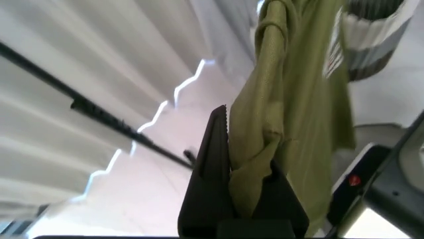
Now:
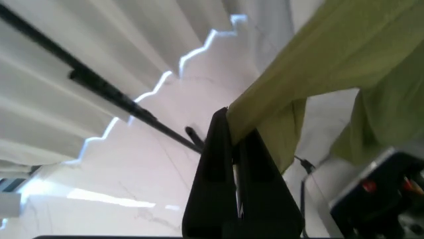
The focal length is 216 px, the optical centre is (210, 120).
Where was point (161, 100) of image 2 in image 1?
[160, 129]
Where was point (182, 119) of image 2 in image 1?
[180, 144]
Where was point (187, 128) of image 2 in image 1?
[185, 151]
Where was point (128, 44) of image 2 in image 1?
[125, 81]
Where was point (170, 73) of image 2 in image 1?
[166, 103]
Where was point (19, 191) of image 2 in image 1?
[27, 233]
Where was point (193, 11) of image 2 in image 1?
[181, 46]
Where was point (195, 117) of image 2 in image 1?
[191, 140]
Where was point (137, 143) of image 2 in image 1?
[139, 172]
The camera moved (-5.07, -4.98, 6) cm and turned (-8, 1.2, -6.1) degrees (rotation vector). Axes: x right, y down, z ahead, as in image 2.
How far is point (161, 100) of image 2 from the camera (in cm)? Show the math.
Same point in image 1: (160, 129)
Lens distortion: small
Without the rotation = (160, 129) rotated by (8, -1.2, 6.1) degrees = (156, 93)
Parallax in y = 93 - 100 = -7 px, too small to triangulate
Estimated depth ~ 130.9 cm
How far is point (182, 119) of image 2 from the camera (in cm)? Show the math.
Same point in image 1: (180, 144)
Lens distortion: small
Without the rotation = (180, 144) rotated by (8, -1.2, 6.1) degrees = (175, 110)
Parallax in y = 110 - 119 = -9 px, too small to triangulate
Estimated depth ~ 121.1 cm
